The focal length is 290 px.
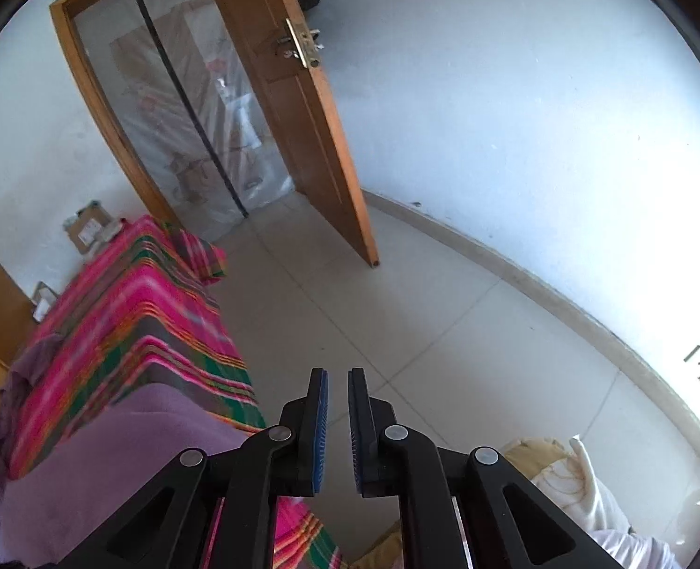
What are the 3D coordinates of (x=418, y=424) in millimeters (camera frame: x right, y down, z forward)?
(206, 409, 766)

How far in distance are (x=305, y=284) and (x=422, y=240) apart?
0.561 m

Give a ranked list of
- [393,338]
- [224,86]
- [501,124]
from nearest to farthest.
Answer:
[501,124] < [393,338] < [224,86]

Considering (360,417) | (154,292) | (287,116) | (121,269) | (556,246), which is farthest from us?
(287,116)

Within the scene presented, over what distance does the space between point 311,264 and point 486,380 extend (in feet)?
3.022

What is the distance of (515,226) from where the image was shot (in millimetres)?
861

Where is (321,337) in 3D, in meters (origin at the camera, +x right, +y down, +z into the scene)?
(-0.106, 0.197, 1.066)

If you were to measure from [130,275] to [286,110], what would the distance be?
42.10 inches

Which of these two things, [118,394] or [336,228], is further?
[336,228]

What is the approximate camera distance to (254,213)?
6.205 ft

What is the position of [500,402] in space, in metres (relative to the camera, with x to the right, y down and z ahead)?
(0.459, 0.349, 0.736)

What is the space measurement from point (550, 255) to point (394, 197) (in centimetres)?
82.7

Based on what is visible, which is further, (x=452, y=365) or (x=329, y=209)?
(x=329, y=209)

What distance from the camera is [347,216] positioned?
3.941 ft

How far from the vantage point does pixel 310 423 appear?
0.266 feet

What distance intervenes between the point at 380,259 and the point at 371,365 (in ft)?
1.653

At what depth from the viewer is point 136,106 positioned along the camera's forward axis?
1.057 m

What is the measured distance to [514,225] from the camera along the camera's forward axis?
0.861 m

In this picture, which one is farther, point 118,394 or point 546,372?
point 546,372

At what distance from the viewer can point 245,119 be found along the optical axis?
59.81 inches

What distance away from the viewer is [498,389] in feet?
2.510

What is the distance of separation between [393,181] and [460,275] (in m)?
0.558

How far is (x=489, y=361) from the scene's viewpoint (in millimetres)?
836
